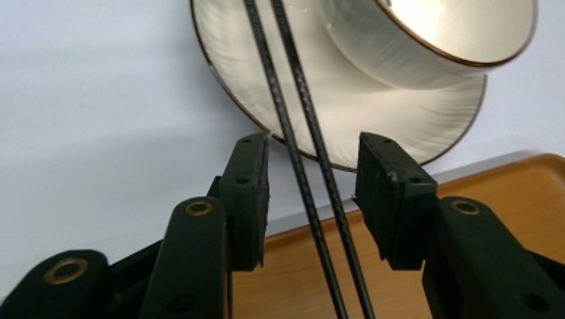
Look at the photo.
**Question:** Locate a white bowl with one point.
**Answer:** column 434, row 28

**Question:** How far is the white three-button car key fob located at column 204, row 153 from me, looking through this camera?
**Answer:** Not in frame

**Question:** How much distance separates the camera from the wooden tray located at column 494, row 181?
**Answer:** 20.6 cm

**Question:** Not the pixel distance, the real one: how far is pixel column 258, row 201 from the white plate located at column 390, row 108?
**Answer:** 13.7 cm

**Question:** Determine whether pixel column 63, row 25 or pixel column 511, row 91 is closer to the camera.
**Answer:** Pixel column 63, row 25

